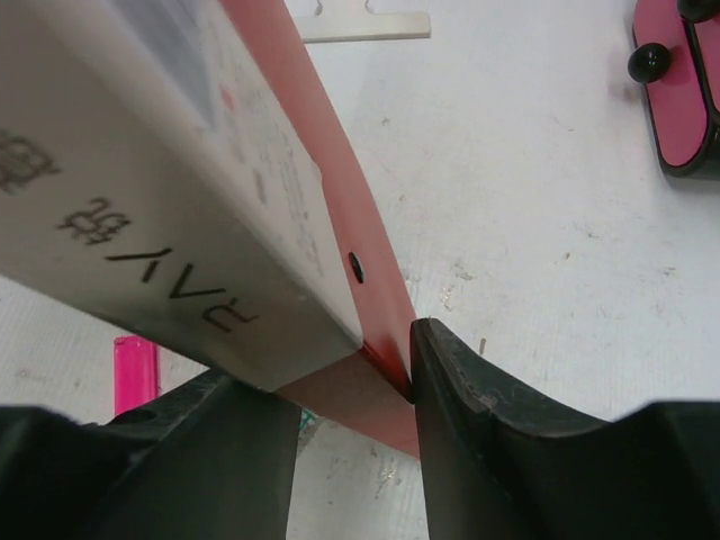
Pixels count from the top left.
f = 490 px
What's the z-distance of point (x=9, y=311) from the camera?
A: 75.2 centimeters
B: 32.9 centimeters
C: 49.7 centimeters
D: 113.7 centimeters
B
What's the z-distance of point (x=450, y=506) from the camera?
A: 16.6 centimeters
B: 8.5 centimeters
B
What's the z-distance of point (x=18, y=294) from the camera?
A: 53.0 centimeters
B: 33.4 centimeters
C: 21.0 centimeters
B
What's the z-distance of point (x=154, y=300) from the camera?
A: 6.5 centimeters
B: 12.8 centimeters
A
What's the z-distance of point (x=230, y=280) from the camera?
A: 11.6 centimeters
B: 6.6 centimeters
B
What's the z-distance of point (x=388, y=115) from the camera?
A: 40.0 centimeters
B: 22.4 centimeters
A
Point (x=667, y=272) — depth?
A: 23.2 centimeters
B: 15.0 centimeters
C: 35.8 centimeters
C
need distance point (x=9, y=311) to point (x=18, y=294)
1.3 centimeters.
